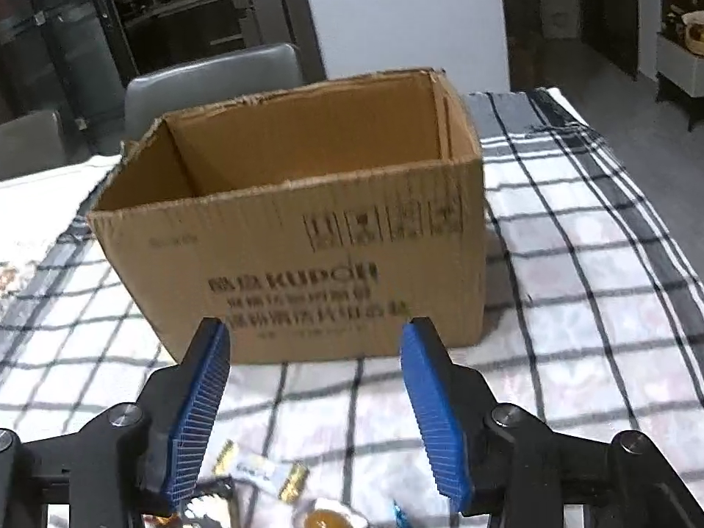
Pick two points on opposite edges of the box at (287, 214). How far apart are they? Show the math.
Real size ≈ 20.5 cm
Opposite edges: (272, 93), (307, 360)
Size in pixels = √((307 - 272)² + (360 - 93)²) = 269 px
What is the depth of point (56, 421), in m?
0.30
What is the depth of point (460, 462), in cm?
7.0
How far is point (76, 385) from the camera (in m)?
0.34
